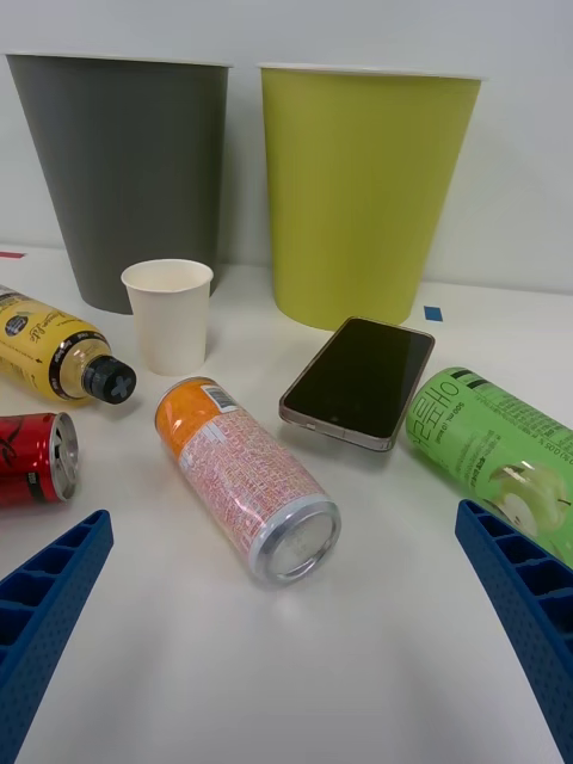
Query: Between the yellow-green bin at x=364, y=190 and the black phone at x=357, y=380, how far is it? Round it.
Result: I get 17 cm.
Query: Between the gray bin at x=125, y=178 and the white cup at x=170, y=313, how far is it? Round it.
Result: I get 15 cm.
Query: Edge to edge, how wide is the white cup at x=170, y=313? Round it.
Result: 6 cm or so.
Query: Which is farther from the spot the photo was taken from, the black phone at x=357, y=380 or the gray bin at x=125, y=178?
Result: the gray bin
